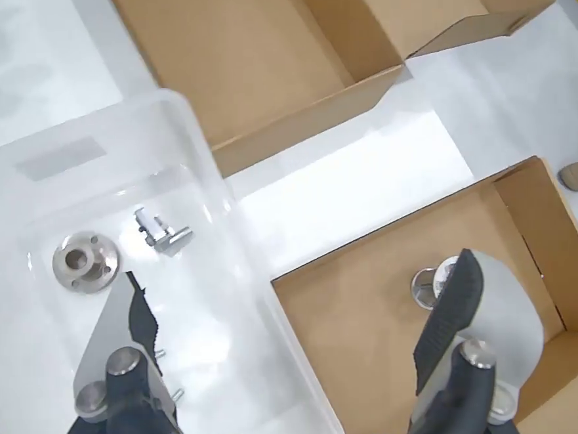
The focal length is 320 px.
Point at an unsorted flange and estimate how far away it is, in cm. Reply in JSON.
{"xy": [86, 259], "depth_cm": 27.3}
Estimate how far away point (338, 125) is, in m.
0.361
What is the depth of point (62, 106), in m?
0.298
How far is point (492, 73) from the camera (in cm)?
116.8
